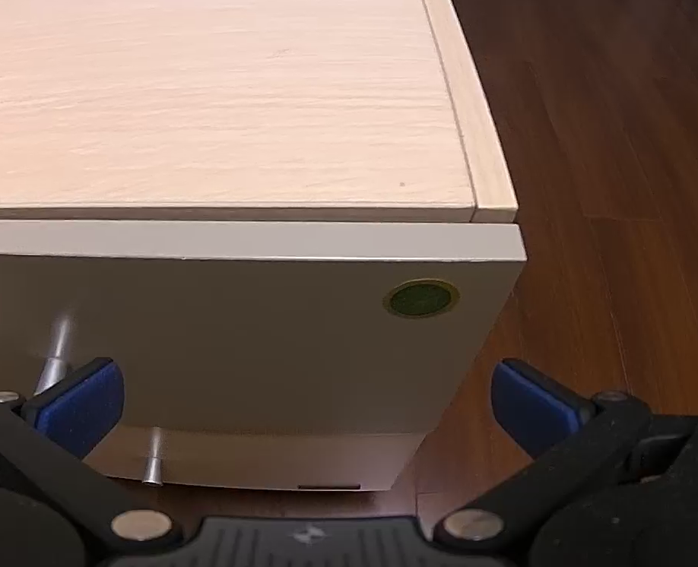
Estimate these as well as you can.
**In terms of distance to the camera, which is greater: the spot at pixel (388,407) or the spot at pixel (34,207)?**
the spot at pixel (388,407)

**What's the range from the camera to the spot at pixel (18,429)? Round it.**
about 8 centimeters

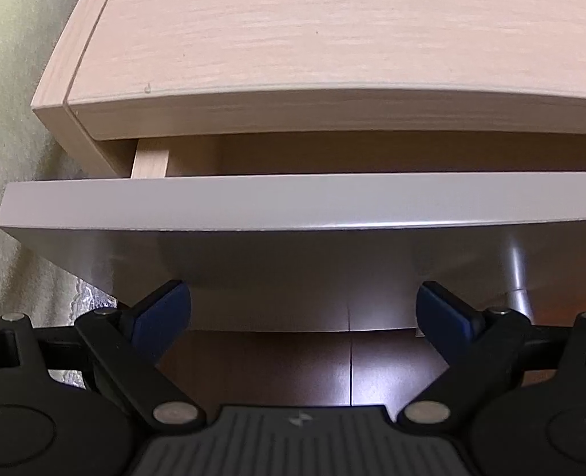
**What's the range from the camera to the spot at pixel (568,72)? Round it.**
about 12 centimeters

